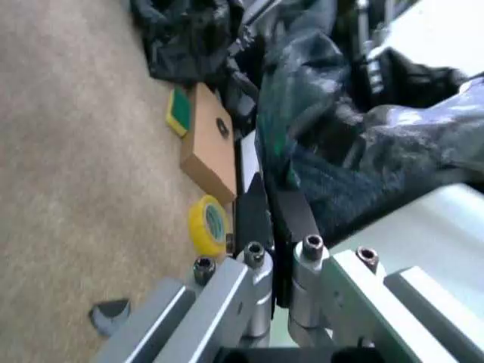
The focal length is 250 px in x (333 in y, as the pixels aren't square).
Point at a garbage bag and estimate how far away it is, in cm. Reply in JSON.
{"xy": [185, 33], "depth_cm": 74.4}
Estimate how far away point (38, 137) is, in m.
0.388
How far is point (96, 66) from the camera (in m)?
0.539
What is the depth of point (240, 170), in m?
0.920
